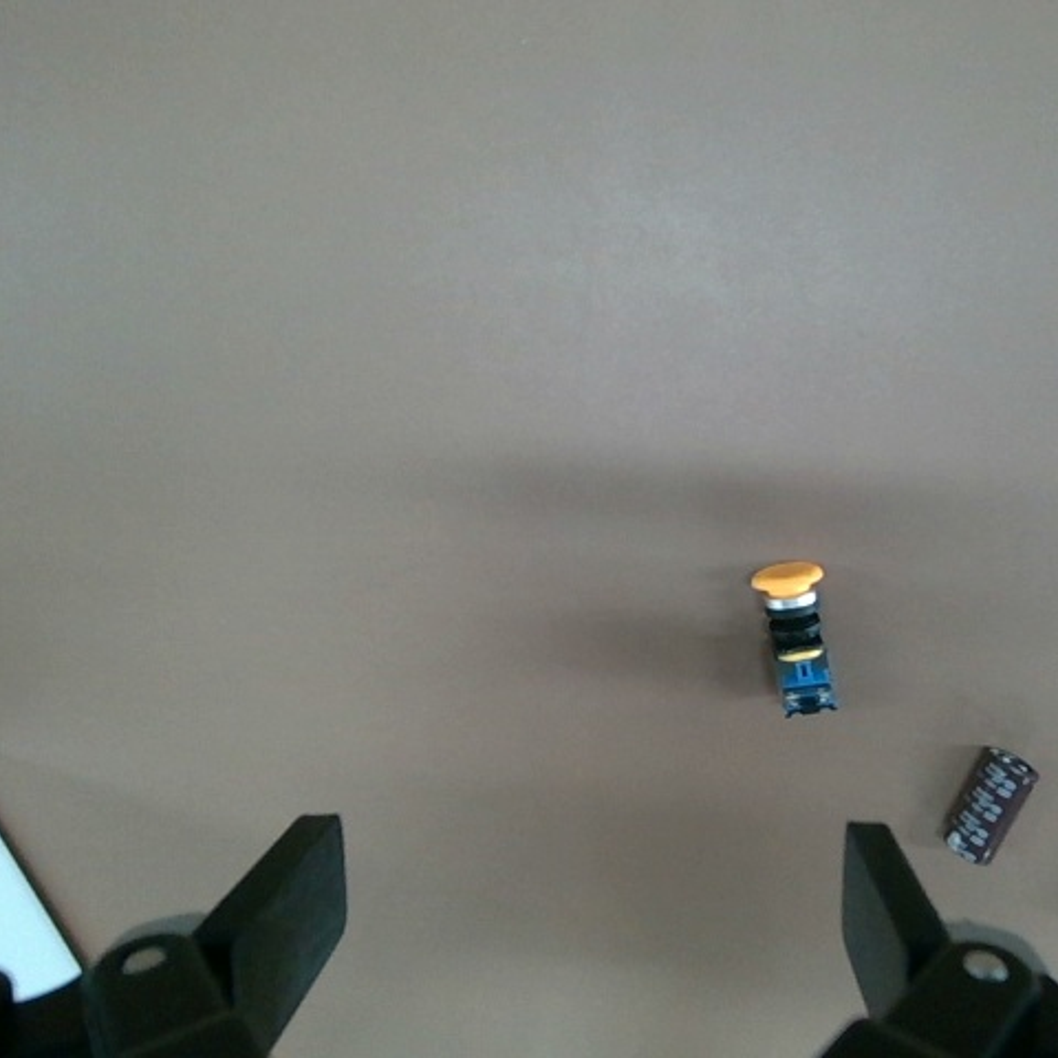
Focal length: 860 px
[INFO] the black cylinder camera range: 476 millimetres
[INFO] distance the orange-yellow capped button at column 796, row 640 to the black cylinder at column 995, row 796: 147 millimetres
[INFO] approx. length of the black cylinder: 66 millimetres
